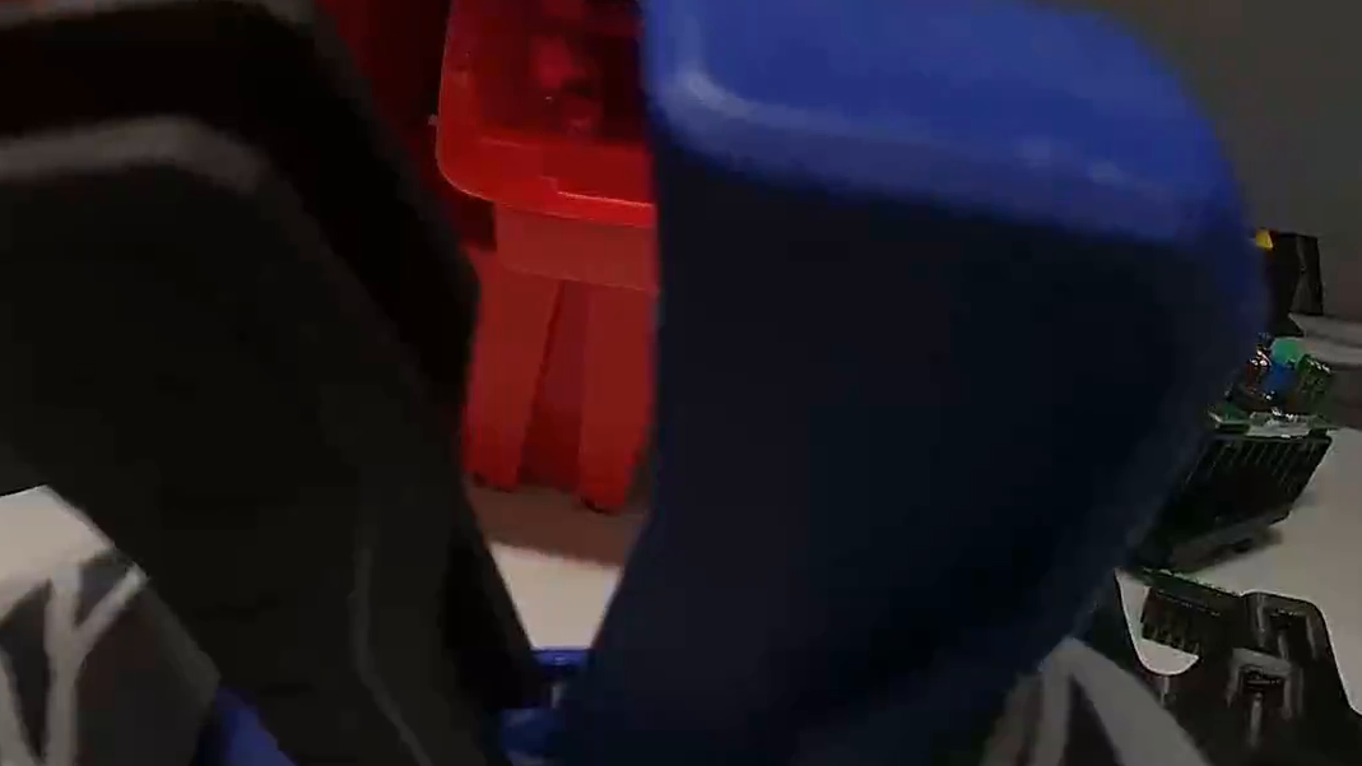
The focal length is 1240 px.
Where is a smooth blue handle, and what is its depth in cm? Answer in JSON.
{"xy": [958, 272], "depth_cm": 5.6}
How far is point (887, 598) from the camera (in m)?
0.076
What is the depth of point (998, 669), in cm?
7.8
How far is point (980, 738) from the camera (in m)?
0.084
